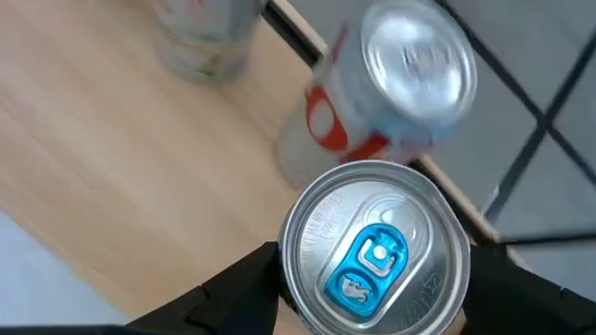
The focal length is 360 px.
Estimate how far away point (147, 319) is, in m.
0.061
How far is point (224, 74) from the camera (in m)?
0.225
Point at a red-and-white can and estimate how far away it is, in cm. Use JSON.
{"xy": [404, 81], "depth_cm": 13.8}
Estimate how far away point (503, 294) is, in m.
0.079
